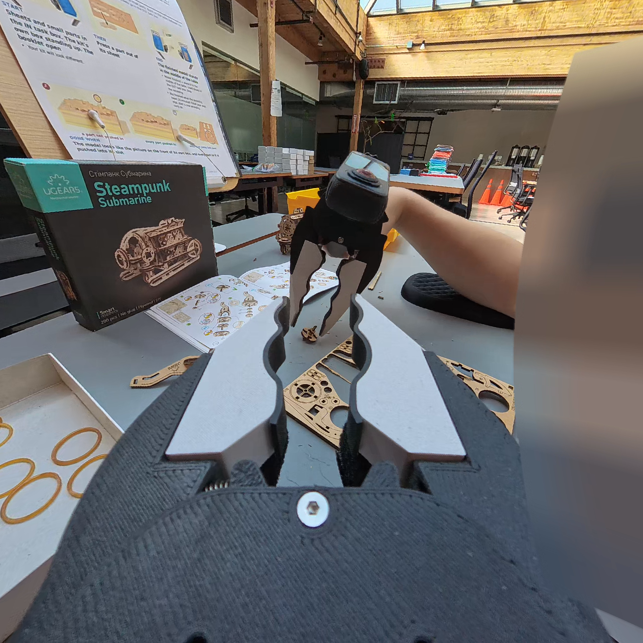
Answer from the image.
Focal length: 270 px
Query: From the camera, how far is the loose wooden strip at (160, 374)? Measure in mm. A rough figure will do. Don't use digits.
Result: two hundred fifty-two millimetres
Query: how far is the white tray at (84, 396) from pixel (170, 314) in real life
Measure in mm. A rough figure will do. Don't use digits.
Result: one hundred fifty-seven millimetres
Query: How far would I have to move to get from the forearm at (459, 250) to pixel (567, 43) in a straight line? Measure in mm. A rough figure will do. Don't use digits.
Result: seven thousand nine hundred forty-six millimetres
Query: Estimate the camera's range to the forearm at (459, 250). Measure in mm. A rough figure will do. Don't use digits.
Result: three hundred fifty-eight millimetres
Query: Which is the more distant of pixel (567, 43) and the white tray at (84, 396)?
Result: pixel (567, 43)
Query: Where along the depth axis is pixel (170, 314), counting from the camera? Measure in mm. A rough figure will do. Don't use digits.
Result: three hundred fifty millimetres
